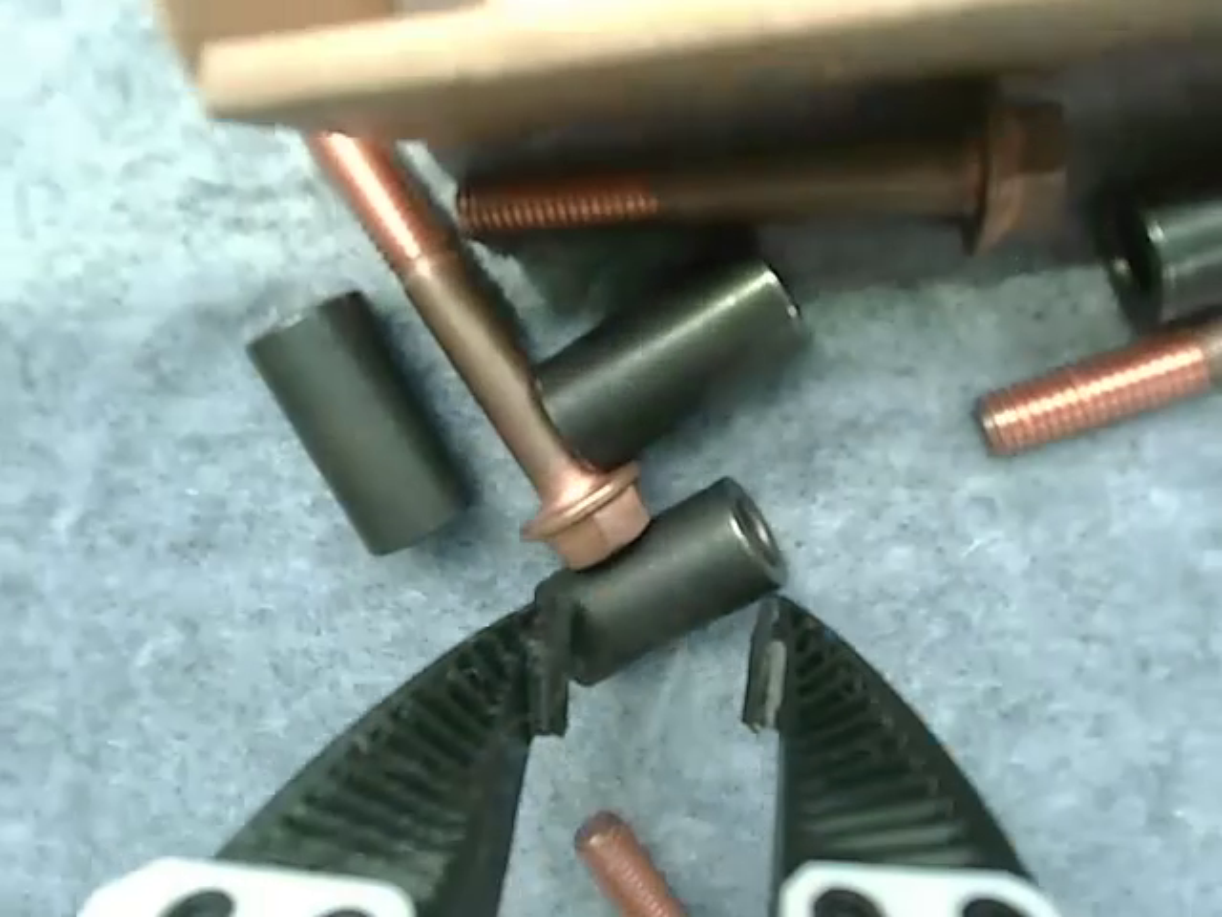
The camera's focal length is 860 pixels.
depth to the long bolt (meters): 0.12
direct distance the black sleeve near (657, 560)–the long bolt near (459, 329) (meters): 0.04
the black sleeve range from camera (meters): 0.12
